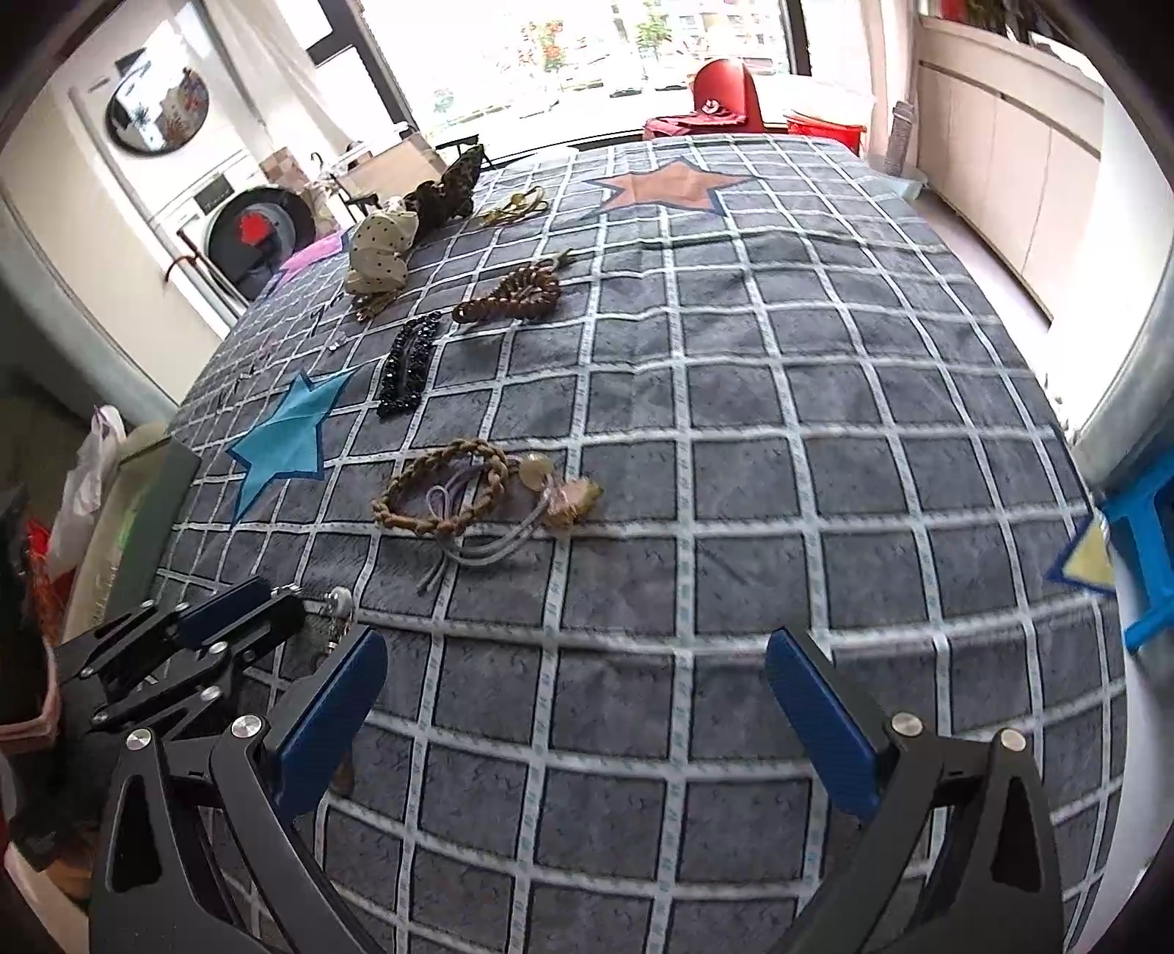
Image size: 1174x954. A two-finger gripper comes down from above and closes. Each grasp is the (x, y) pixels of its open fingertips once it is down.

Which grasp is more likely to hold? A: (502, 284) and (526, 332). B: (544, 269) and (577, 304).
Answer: A

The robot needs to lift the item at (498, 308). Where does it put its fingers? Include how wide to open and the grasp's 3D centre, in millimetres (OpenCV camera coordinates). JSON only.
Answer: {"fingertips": [[449, 329], [570, 280]], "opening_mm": 76, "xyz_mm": [-37, -113, 239]}

